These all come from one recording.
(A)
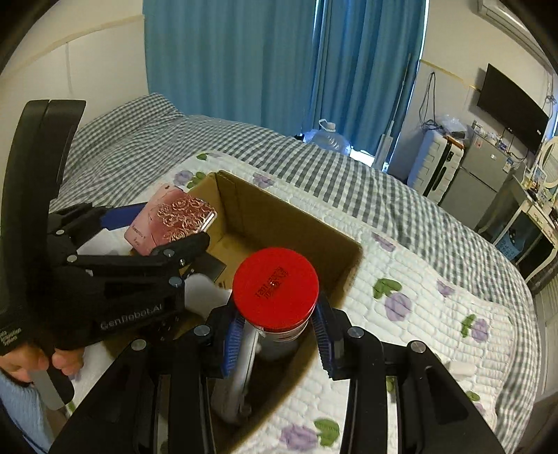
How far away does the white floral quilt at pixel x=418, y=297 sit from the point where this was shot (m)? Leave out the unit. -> 0.264
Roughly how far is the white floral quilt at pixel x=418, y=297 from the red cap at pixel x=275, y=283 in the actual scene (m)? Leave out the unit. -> 0.284
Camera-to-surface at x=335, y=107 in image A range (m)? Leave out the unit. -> 1.801
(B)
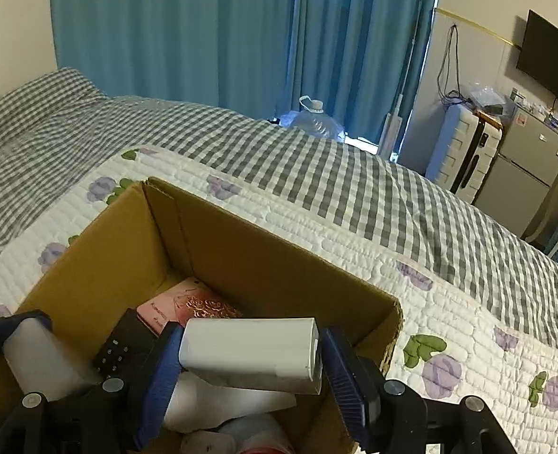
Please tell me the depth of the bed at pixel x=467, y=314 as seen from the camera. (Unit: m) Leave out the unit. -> 0.247
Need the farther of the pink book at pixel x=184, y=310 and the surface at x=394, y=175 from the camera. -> surface at x=394, y=175
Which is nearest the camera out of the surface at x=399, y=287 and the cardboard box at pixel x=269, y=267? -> cardboard box at pixel x=269, y=267
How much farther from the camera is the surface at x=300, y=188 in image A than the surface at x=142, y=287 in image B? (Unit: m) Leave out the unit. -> 0.140
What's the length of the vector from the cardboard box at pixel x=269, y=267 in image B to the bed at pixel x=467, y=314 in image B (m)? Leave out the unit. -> 0.223
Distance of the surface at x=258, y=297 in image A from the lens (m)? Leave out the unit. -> 0.086
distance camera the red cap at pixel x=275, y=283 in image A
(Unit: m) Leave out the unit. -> 0.089
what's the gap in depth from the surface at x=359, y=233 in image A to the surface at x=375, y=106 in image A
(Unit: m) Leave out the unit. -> 1.263
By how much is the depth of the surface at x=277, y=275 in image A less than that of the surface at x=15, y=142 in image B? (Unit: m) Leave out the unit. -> 0.359
